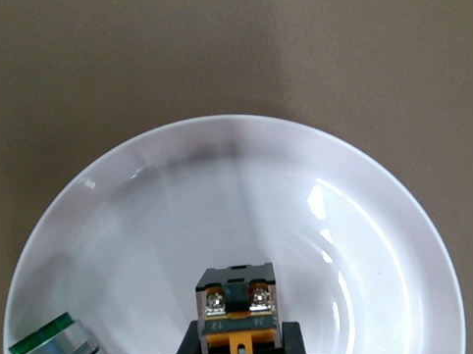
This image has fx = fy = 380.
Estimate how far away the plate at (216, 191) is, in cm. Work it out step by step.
Physical size ≈ 17.2 cm
Edge pixels: (18, 265), (451, 262)
Size in pixels = √((451 - 18)² + (265 - 262)²) = 433 px
Depth = focal length · physical size / size in pixels = 380 · 17.2 / 433 = 15.1 cm
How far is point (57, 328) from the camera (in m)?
0.15
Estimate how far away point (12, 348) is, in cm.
14.1
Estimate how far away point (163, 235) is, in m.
0.16
